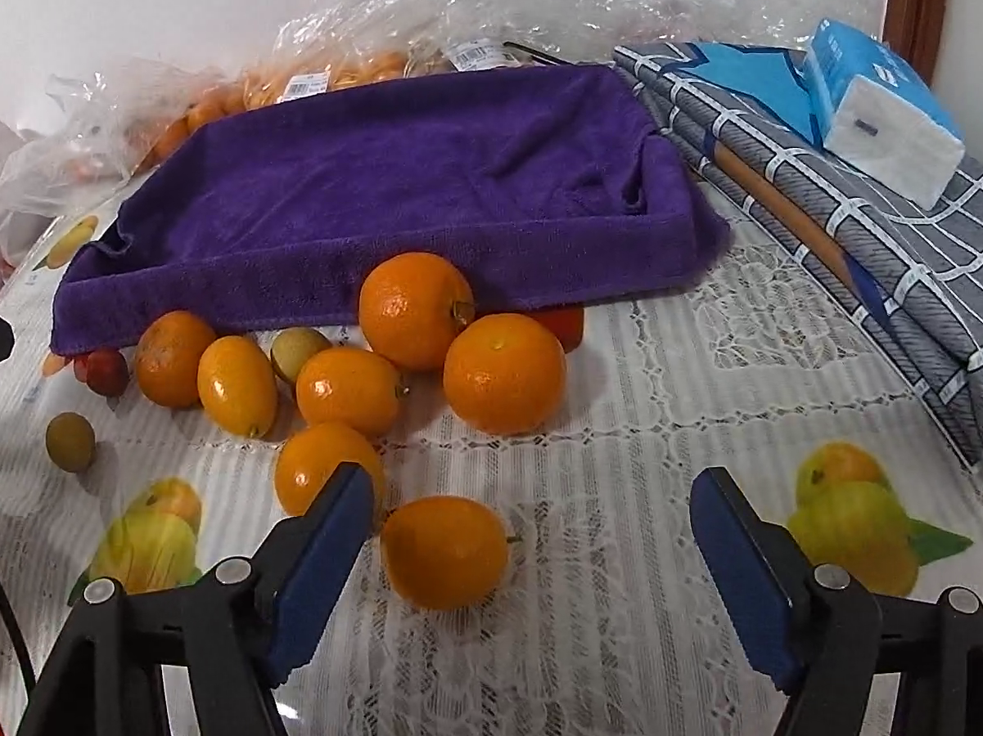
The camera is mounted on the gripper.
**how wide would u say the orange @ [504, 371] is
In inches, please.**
Approx. 1.5 inches

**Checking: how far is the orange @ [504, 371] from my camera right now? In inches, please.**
Approx. 6.0 inches

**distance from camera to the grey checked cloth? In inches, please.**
Approx. 5.3 inches

